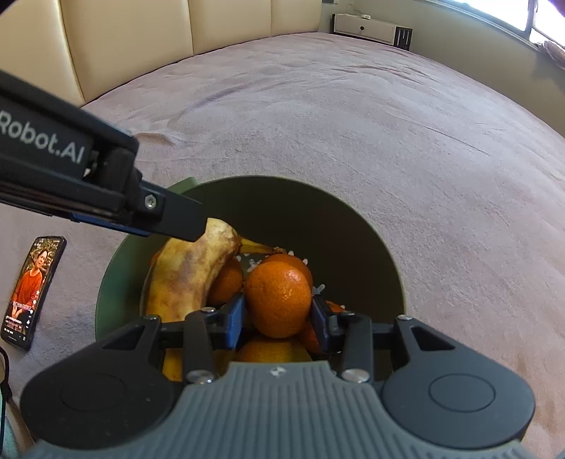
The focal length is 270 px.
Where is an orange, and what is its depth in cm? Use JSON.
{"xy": [278, 296], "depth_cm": 12.8}
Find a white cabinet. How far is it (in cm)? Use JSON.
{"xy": [363, 25], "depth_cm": 126.6}
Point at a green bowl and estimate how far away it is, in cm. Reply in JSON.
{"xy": [353, 226], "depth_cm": 17.5}
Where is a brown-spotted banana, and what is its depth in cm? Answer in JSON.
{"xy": [186, 272], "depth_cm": 13.8}
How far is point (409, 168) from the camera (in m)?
0.340
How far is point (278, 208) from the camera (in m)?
0.208
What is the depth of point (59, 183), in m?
0.039
